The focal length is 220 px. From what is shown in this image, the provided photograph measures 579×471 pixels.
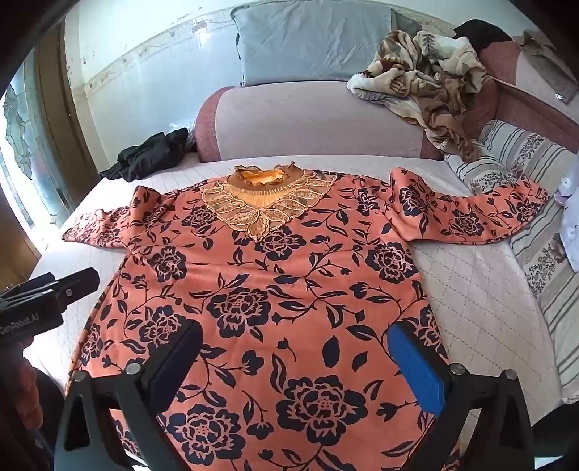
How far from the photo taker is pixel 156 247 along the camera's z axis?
1.063 ft

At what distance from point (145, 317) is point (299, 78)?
780 mm

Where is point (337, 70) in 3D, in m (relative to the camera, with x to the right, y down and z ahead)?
(0.144, -0.608, 0.543)

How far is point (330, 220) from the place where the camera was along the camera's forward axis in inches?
14.42

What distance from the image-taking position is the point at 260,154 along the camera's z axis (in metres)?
0.63

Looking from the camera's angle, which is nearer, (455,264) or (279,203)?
(455,264)

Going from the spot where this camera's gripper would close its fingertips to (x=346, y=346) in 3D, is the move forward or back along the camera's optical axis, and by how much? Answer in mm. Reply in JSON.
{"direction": "forward", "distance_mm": 83}

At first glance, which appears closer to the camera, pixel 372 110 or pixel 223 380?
pixel 223 380

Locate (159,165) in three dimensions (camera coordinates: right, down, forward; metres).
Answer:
(-0.426, -0.280, 0.574)

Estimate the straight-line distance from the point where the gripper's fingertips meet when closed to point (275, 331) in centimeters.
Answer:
11.3

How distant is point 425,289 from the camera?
25.6cm

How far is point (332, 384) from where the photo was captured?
18.4 cm

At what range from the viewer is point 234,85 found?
2.334ft

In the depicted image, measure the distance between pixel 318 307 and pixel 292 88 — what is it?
0.65 metres

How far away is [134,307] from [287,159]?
0.51 meters

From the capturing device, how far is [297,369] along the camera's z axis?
199 millimetres

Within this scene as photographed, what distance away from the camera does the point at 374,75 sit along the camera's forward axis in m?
0.46

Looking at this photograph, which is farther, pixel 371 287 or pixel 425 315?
pixel 371 287

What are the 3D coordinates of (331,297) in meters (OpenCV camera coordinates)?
(0.044, 0.051, 0.254)

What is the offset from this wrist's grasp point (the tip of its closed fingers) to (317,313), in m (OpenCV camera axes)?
(0.025, 0.029, 0.110)

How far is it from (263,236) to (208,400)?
0.25 meters

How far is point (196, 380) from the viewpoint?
189 millimetres

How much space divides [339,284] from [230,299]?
0.14 meters

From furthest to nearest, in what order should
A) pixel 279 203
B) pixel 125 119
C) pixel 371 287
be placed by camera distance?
pixel 125 119
pixel 279 203
pixel 371 287

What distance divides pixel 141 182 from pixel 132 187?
0.03 metres

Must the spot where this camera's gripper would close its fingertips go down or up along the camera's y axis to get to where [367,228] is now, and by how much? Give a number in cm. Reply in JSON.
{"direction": "up", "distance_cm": 7.9}

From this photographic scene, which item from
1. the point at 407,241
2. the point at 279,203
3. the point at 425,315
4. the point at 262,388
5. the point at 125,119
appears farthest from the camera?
the point at 125,119
